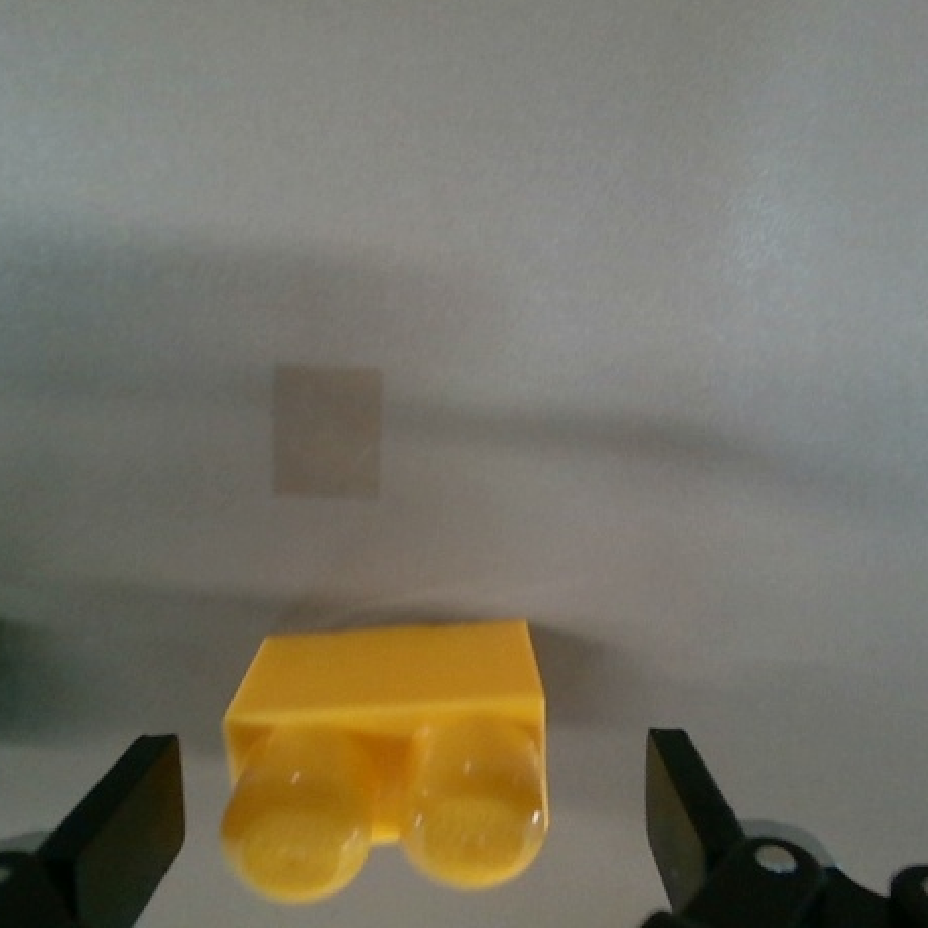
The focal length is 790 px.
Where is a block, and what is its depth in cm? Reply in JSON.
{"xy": [394, 734], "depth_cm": 15.4}
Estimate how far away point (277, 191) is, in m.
0.170
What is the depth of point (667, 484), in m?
0.186
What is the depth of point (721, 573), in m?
0.191
